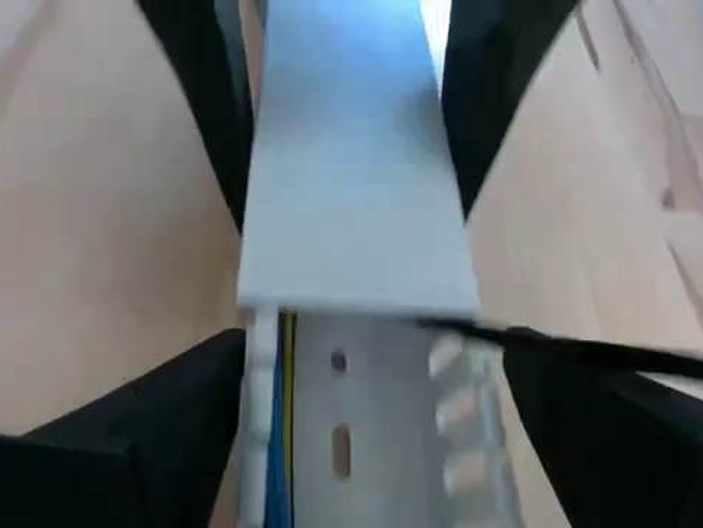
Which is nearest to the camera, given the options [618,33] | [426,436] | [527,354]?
[527,354]

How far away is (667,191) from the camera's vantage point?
0.235 metres

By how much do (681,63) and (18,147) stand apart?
0.369 m

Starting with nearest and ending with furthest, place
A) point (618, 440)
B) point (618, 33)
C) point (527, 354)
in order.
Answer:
point (618, 440)
point (527, 354)
point (618, 33)

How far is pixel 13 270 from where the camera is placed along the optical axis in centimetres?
13.3

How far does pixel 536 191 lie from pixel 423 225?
0.137m

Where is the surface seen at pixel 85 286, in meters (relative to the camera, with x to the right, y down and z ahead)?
(-0.079, 0.007, 0.136)

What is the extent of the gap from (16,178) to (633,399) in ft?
0.583

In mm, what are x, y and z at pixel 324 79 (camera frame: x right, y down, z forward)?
(-7, -43, 112)

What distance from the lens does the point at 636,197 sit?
0.226 metres

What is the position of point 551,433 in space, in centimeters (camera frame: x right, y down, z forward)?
(3.8, 3.2, 9.1)

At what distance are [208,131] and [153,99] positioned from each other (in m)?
0.100

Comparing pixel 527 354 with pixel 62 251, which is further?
pixel 62 251

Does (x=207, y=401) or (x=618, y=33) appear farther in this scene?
(x=618, y=33)

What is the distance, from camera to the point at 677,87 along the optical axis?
0.293m

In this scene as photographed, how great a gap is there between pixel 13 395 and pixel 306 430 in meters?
0.077

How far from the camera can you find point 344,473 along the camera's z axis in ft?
0.405

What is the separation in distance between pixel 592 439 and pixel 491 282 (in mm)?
101

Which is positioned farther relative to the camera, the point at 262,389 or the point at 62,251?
the point at 62,251

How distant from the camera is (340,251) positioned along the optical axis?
88 mm

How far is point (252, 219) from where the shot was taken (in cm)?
9.0

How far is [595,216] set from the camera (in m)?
0.212

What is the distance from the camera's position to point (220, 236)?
0.157m
